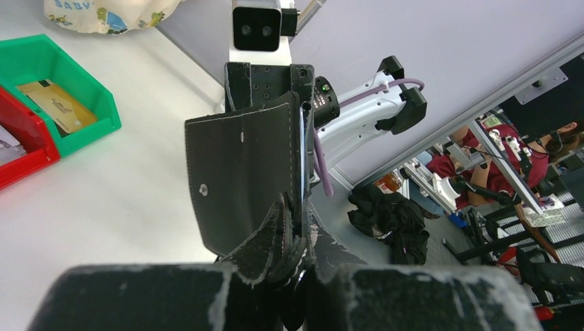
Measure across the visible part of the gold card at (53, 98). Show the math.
Real size ≈ 11.1 cm
Edge pixels: (35, 82), (84, 127)
Size in pixels = √((84 − 35)² + (127 − 82)²) = 67 px
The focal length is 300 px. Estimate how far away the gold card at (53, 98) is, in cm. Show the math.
Depth = focal length × real size ÷ size in pixels = 300 × 11.1 ÷ 67 = 49.7 cm
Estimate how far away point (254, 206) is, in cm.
17.0
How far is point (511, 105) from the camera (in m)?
0.872
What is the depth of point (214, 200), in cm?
20.1
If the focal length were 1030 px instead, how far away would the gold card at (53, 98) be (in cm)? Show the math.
Depth = focal length × real size ÷ size in pixels = 1030 × 11.1 ÷ 67 = 170.6 cm
